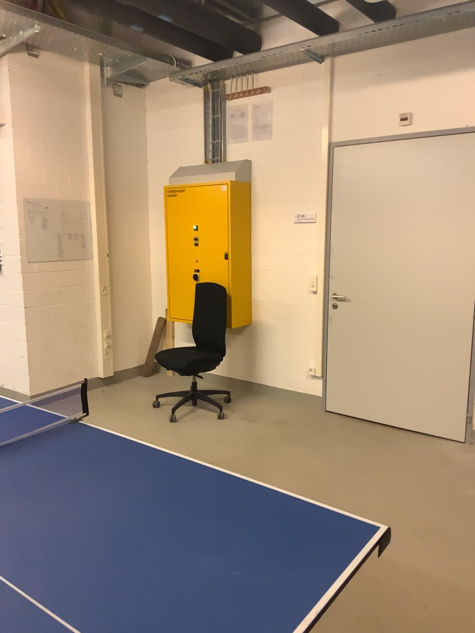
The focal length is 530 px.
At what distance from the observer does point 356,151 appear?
4.09 meters

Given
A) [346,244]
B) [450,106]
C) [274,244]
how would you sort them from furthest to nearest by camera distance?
[274,244] > [346,244] > [450,106]

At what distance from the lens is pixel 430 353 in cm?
394

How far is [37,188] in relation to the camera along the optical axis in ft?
14.7

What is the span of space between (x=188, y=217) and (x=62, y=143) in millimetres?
1279

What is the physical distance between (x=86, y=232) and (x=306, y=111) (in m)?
2.26

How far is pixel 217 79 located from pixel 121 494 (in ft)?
13.6

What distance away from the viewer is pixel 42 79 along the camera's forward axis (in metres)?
4.46

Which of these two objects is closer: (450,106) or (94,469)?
(94,469)

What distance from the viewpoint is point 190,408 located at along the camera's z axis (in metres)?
4.55

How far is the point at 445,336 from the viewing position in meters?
3.85

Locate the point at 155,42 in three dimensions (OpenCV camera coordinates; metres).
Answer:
(-0.63, -2.09, 4.10)

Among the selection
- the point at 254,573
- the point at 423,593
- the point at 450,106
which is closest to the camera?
the point at 254,573

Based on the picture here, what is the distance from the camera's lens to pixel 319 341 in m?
4.49

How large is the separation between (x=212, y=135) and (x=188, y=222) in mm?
846

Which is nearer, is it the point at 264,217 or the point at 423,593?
the point at 423,593

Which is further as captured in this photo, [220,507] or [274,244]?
[274,244]

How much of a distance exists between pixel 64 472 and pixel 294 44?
383cm

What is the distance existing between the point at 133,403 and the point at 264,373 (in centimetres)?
123

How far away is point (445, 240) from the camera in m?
3.76

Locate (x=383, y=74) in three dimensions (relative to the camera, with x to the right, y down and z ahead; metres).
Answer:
(1.09, -1.75, 3.91)

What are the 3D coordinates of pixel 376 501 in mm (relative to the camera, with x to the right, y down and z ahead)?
(798, 1101, 3004)

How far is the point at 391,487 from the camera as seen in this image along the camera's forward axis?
10.4 feet
